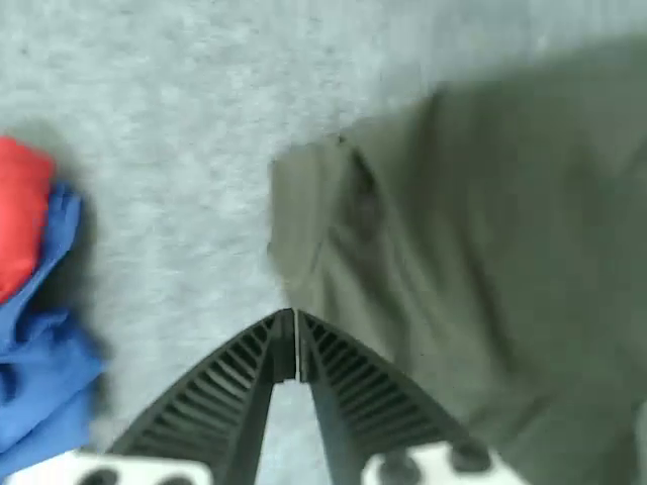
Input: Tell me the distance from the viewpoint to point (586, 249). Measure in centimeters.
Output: Looks like 21.3 centimeters.
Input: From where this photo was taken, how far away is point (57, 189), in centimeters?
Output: I'd estimate 25.1 centimeters.
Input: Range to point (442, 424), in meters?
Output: It's roughly 0.086 meters from the lens.
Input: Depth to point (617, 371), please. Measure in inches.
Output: I'd estimate 7.7 inches.
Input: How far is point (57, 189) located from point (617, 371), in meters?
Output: approx 0.289 meters
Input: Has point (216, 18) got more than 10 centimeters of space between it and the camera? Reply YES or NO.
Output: YES
